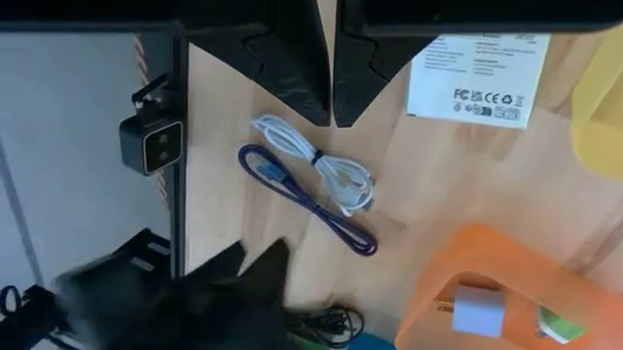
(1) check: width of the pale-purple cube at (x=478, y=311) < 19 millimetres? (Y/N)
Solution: N
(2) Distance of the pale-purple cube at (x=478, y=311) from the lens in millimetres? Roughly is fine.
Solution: Somewhere near 326 millimetres.
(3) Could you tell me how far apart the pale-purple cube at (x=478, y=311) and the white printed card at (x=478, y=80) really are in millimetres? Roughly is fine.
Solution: roughly 200 millimetres
